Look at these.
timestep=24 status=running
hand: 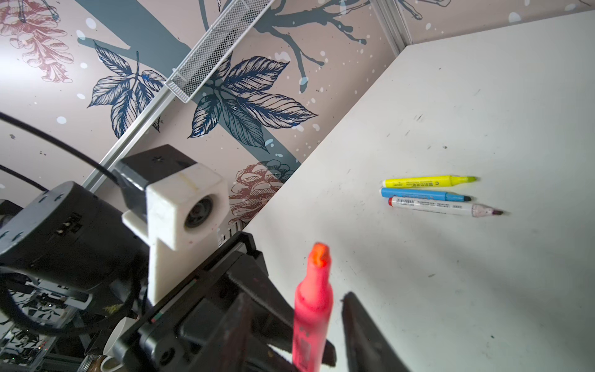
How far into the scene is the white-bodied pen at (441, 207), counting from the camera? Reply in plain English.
From the viewpoint of this photo, the white-bodied pen at (441, 207) is 0.273m away.
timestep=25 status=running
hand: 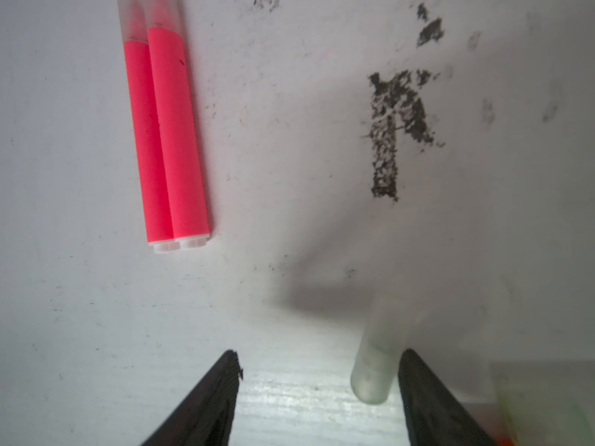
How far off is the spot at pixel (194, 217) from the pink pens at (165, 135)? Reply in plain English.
Between the pink pens at (165, 135) and the spot at pixel (194, 217), the distance is 0.037m.
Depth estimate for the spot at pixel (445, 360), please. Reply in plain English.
The spot at pixel (445, 360) sits 0.091m from the camera.
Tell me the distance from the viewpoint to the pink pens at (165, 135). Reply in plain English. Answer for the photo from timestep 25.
The distance from the camera to the pink pens at (165, 135) is 0.120m.
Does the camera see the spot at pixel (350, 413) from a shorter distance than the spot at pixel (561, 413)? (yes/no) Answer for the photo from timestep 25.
no
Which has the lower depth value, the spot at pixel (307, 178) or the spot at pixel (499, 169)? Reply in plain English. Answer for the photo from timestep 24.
From the camera's viewpoint, the closer of the spot at pixel (307, 178) and the spot at pixel (499, 169) is the spot at pixel (499, 169).
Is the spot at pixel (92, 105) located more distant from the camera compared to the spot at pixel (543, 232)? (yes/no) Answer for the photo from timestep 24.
yes
